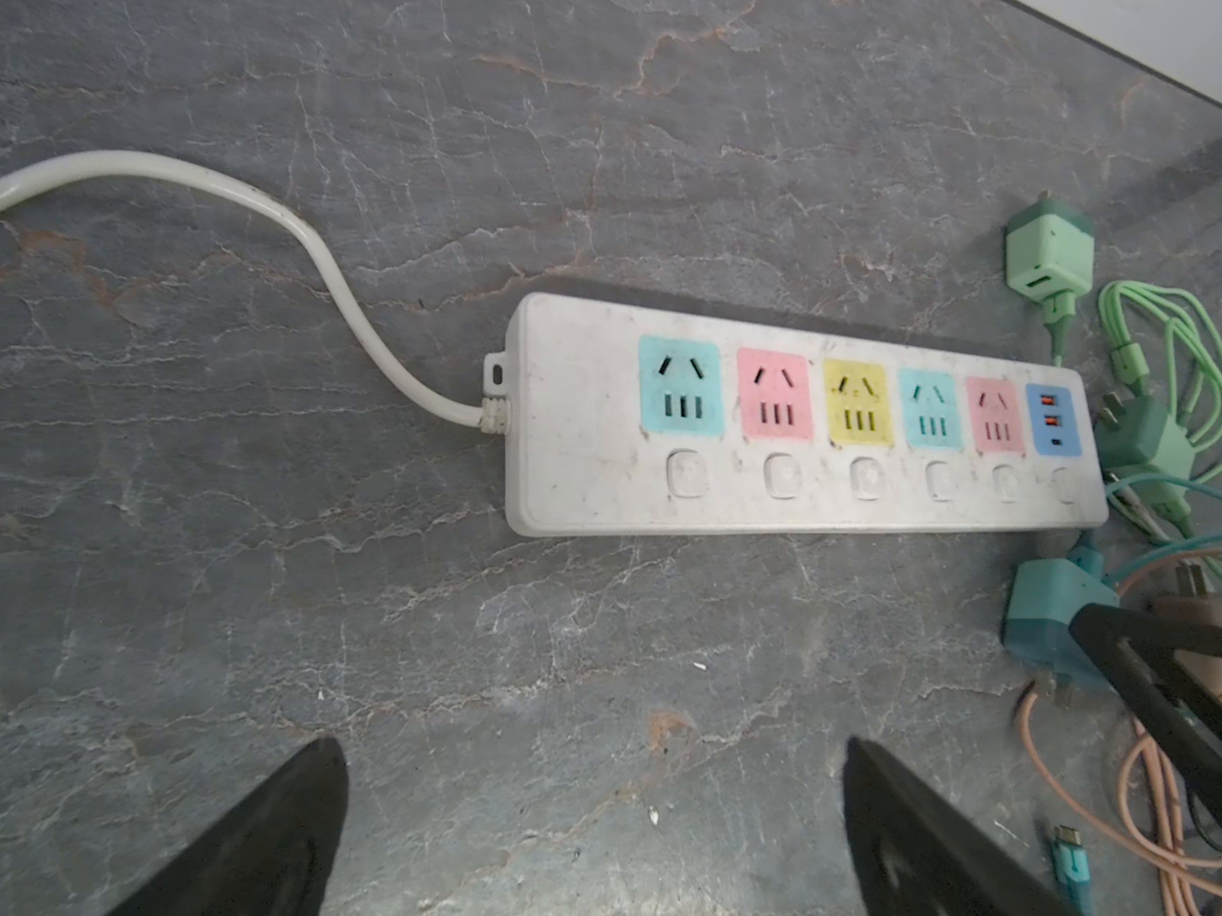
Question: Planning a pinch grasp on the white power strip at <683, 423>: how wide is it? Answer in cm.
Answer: approx. 7.7 centimetres

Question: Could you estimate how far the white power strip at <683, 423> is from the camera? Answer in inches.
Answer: approx. 7.8 inches

